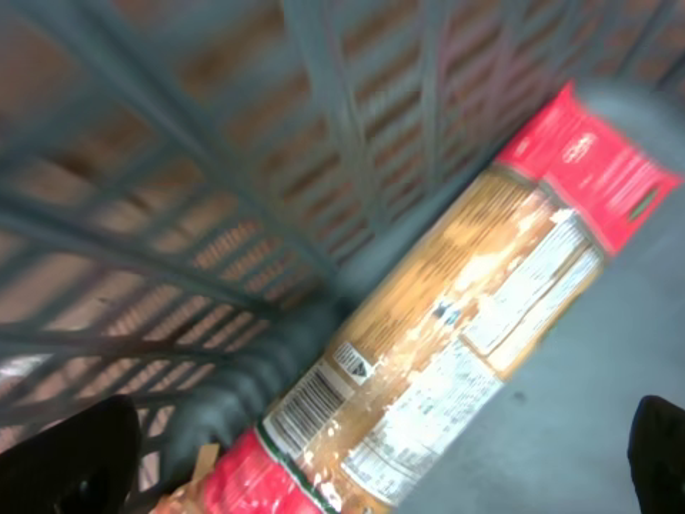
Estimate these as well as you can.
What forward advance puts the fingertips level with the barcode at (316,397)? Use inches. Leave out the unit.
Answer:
4.0
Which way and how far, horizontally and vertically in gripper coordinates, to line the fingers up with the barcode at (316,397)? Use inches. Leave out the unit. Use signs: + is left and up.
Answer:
[1.2, -3.4]
